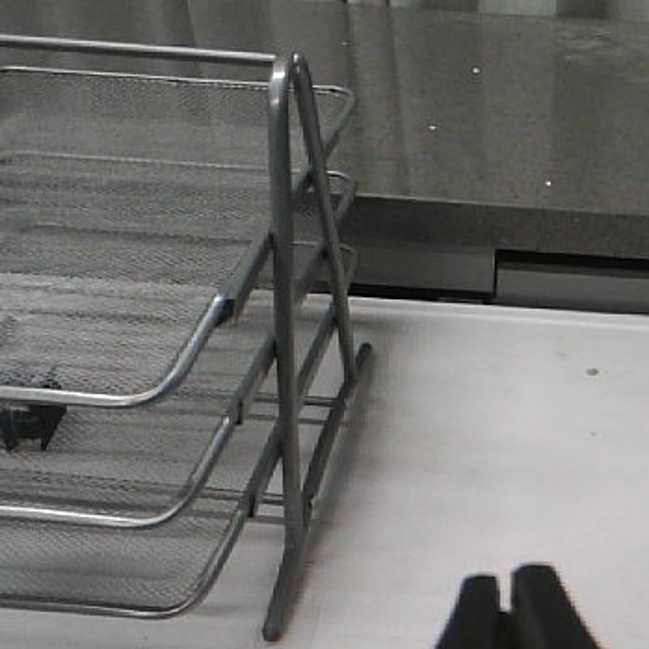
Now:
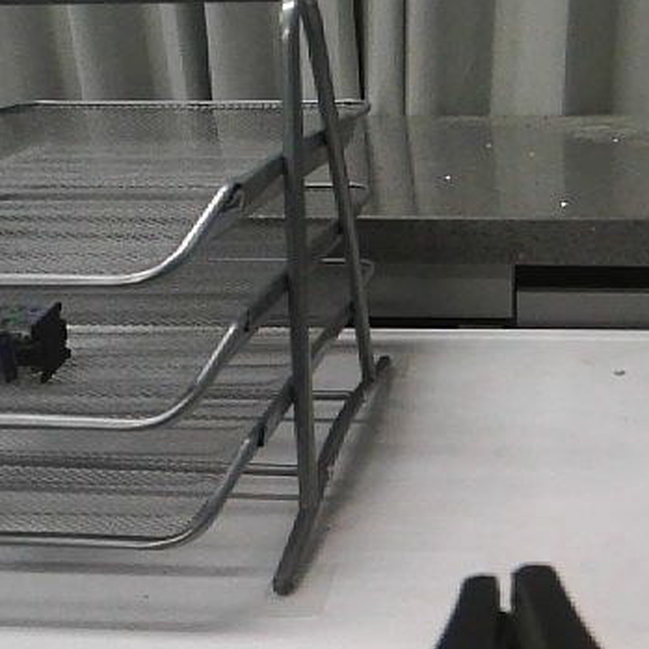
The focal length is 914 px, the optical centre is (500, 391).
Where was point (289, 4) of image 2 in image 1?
[279, 73]
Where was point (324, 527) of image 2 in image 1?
[308, 559]
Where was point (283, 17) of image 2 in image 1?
[272, 92]
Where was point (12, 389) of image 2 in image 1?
[12, 456]
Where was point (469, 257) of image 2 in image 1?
[452, 238]
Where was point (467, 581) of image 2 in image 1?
on the gripper
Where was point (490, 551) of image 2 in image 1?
hidden
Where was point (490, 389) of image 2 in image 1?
[467, 388]
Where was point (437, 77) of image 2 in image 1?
out of view
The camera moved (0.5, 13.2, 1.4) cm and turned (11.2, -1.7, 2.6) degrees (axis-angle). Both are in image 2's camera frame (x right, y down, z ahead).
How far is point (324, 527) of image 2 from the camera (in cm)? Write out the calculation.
Match in image 1: (308, 559)
Lens distortion: small
With the camera's turn undone = (308, 559) rotated by (-11.2, 1.7, -2.6) degrees = (338, 760)
Shift in y = 760 - 527 = 233 px
Pixels from centre = 760 - 391 = 369 px
Depth = (focal length * move down - pixels from centre * move ahead) / shift = (914 * 13.2 - 369 * 1.4) / 233 = (12064.8 - 516.6) / 233 = 11548.2 / 233 = 49.6 cm
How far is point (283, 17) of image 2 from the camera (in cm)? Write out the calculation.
Match in image 1: (272, 92)
Lens distortion: small
With the camera's turn undone = (272, 92) rotated by (-11.2, 1.7, -2.6) degrees = (301, 291)
Shift in y = 291 - 17 = 274 px
Pixels from centre = 291 - 391 = -100 px
Depth = (focal length * move down - pixels from centre * move ahead) / shift = (914 * 13.2 - (-100) * 1.4) / 274 = (12064.8 - (-140)) / 274 = 12204.8 / 274 = 44.5 cm
